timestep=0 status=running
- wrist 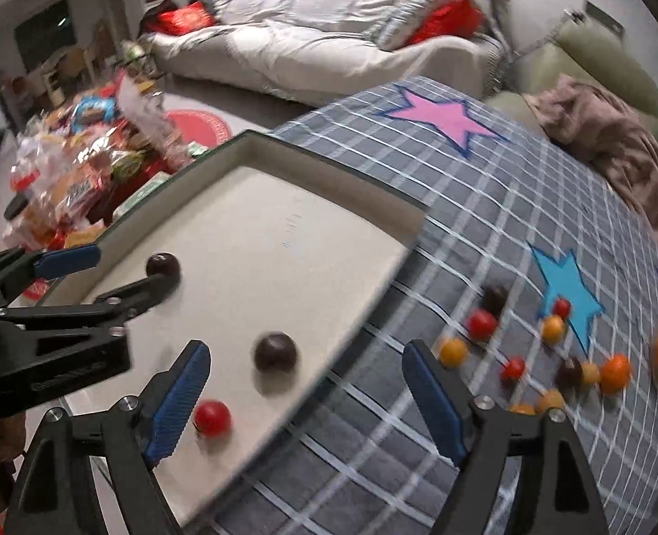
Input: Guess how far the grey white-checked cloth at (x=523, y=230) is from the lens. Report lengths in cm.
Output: 26.3
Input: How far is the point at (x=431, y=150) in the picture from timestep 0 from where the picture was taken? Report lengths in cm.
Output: 33.2
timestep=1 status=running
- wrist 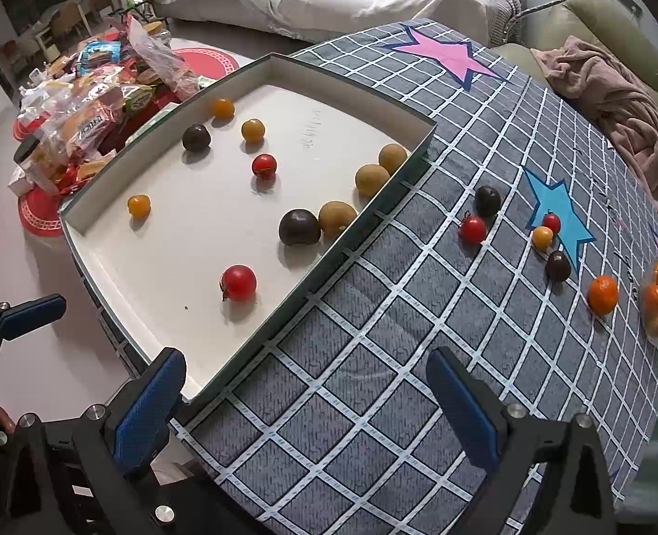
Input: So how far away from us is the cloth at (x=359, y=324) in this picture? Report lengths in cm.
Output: 18.9
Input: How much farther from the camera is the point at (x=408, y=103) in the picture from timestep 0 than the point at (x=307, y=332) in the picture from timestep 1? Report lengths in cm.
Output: 23.1
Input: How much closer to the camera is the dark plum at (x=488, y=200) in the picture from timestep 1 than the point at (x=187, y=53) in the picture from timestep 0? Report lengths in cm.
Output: 118.9
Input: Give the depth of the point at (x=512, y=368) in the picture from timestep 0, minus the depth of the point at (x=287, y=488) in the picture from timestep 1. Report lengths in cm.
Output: 2.5
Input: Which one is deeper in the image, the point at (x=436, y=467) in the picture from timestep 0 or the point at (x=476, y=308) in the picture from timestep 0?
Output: point at (x=476, y=308) in the picture from timestep 0
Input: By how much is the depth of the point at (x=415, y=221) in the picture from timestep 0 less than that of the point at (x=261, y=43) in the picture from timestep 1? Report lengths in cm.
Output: 105.6
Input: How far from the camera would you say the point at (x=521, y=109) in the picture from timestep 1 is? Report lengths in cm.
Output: 31.7
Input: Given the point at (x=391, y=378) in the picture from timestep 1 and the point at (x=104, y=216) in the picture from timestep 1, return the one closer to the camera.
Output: point at (x=391, y=378) in the picture from timestep 1
